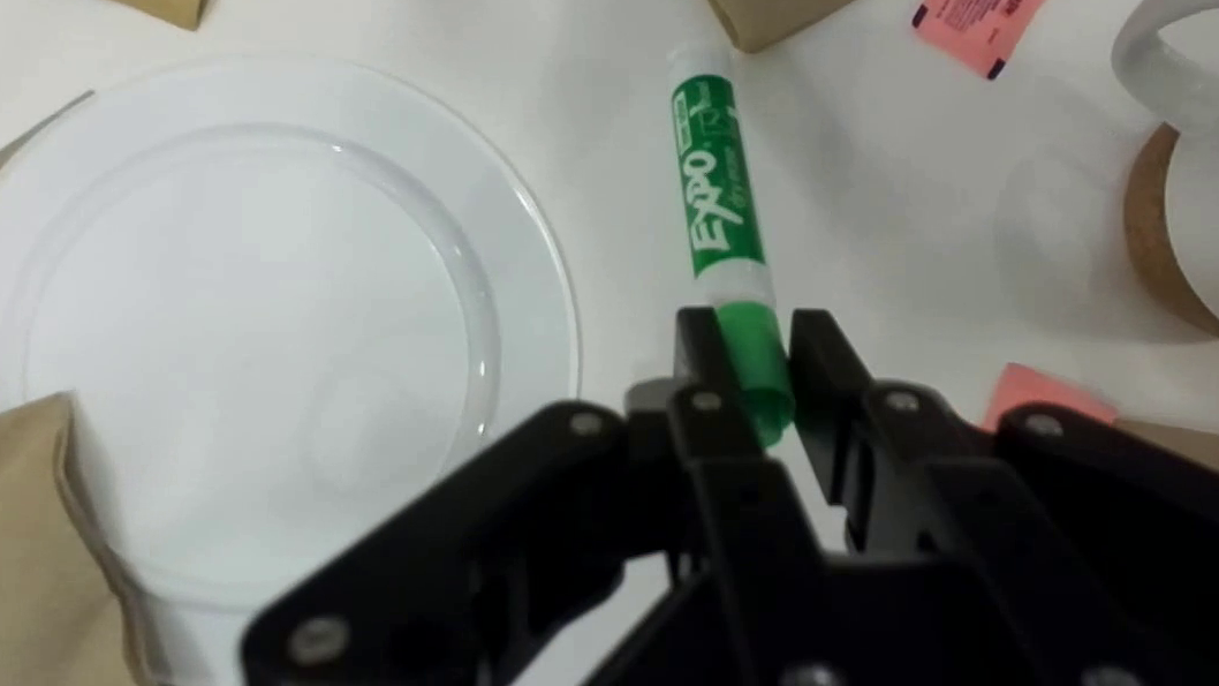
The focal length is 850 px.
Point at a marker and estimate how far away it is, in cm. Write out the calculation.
Position in the image: (720, 201)
Opposite edges: (690, 256), (761, 242)
Size in pixels = √((761 − 690)² + (256 − 242)²) = 72 px
True size ≈ 1.6 cm
Depth = focal length × true size / size in pixels = 850 × 1.6 / 72 = 18.9 cm
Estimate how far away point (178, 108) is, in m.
0.248
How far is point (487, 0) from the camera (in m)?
0.261
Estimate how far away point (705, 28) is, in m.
0.266
